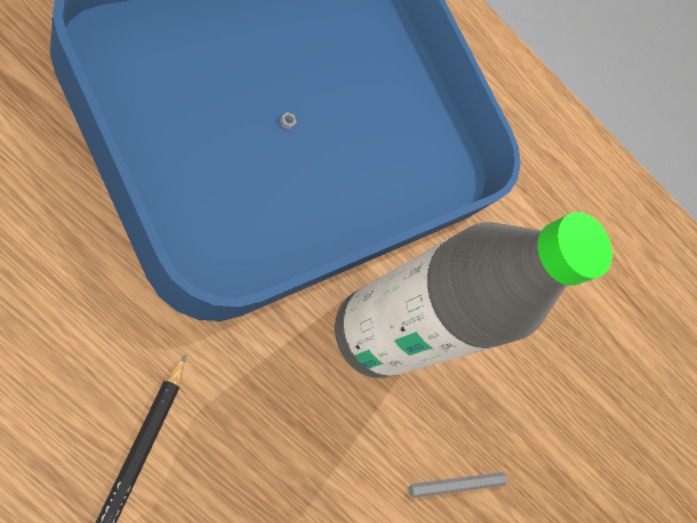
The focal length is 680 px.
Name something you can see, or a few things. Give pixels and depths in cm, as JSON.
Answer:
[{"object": "bottle", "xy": [468, 294], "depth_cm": 32.8}, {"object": "tray", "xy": [227, 88], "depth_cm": 46.8}, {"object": "nut", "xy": [288, 116], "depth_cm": 48.0}, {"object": "pencil", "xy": [128, 474], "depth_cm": 36.8}]

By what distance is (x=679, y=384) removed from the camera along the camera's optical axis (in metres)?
0.574

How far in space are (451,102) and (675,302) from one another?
26.5cm

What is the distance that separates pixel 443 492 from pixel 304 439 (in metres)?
0.101

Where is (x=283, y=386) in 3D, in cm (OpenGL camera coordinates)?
(-4.1, -7.8, -42.8)

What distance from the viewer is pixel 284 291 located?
1.322ft

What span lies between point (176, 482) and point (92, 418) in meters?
0.059

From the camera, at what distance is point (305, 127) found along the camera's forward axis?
0.487 meters

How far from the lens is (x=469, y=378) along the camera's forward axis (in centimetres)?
48.9

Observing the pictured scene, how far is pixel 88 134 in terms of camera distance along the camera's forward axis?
0.406 metres

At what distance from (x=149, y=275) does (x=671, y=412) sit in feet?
1.404

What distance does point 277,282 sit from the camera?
1.455 feet

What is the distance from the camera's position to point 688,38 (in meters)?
2.223

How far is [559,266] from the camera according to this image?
0.293 metres

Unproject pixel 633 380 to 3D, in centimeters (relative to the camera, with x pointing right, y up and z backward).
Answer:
(23.0, -9.6, -55.4)
